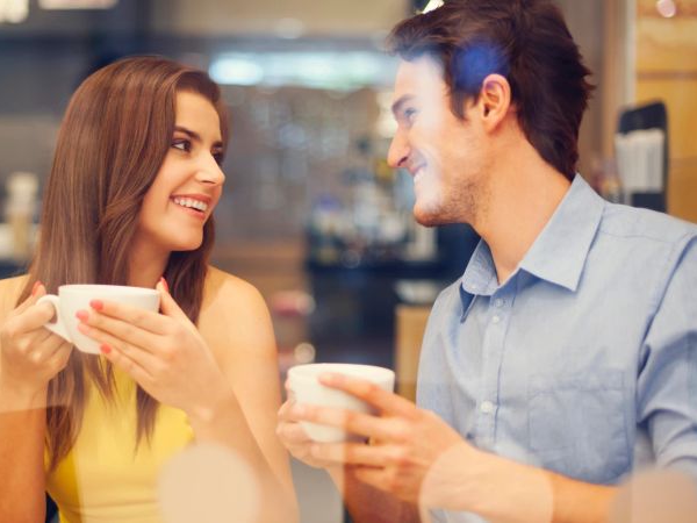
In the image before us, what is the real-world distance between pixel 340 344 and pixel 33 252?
111 cm

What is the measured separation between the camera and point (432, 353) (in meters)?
1.09

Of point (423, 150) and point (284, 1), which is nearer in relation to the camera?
point (423, 150)

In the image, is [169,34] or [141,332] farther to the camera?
[169,34]

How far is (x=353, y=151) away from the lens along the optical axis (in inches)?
204

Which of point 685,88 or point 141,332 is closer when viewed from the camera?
point 141,332

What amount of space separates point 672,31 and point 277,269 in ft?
7.06

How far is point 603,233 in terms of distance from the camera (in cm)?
105

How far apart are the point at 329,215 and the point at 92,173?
11.3 ft

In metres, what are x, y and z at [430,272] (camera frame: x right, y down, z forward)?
(0.19, 0.03, 2.14)

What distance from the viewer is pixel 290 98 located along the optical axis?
521cm

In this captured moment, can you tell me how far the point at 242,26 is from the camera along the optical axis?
5180 mm

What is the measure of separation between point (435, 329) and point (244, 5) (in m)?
4.50

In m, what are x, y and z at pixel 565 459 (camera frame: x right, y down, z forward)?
(0.23, 0.21, 0.97)

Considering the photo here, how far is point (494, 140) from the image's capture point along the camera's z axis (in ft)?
3.22

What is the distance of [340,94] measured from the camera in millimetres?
5249

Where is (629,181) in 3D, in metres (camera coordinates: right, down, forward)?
(0.41, -0.12, 1.35)

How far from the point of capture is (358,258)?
12.1 feet

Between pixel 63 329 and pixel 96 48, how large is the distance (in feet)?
3.03

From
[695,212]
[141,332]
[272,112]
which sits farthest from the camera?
[272,112]

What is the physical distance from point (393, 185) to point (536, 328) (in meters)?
2.76

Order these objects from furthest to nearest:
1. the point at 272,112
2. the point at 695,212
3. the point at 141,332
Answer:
the point at 272,112 > the point at 695,212 > the point at 141,332

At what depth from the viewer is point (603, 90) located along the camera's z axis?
1.23 m
